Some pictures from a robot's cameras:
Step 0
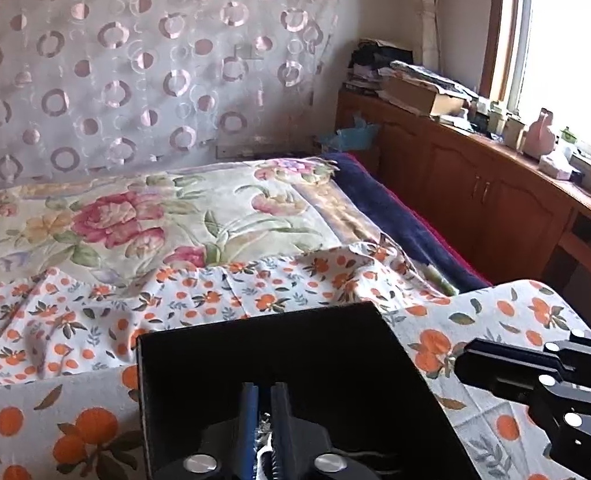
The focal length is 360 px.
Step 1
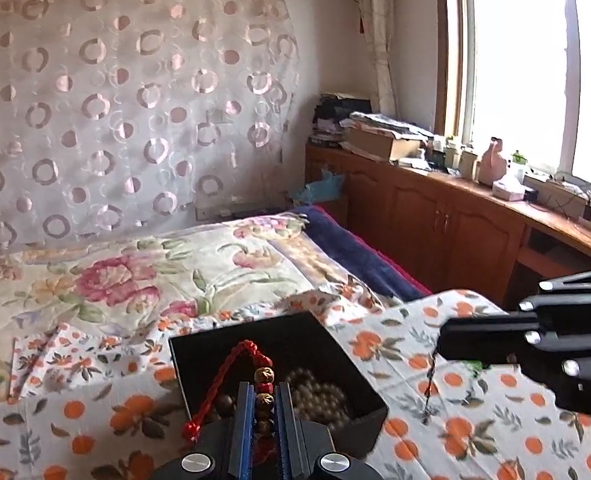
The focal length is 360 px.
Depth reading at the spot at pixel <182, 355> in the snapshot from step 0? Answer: 16.0 cm
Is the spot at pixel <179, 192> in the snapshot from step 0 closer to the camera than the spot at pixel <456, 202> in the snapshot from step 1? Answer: yes
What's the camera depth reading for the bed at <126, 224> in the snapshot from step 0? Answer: 86.3 cm
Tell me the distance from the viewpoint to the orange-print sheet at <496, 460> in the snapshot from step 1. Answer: 22.1 cm
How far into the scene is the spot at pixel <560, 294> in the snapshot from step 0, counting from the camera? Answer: 129.3 cm
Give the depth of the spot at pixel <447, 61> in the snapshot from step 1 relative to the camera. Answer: 171.8 cm
